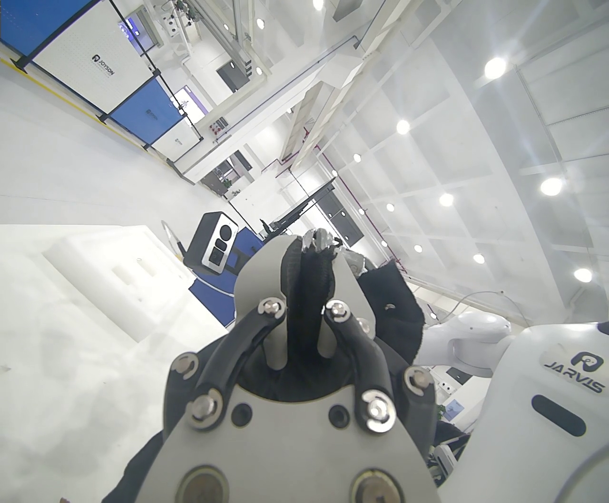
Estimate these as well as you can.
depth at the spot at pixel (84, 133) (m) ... 2.3
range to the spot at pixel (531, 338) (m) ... 0.3
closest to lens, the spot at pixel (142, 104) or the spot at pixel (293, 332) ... spot at pixel (293, 332)
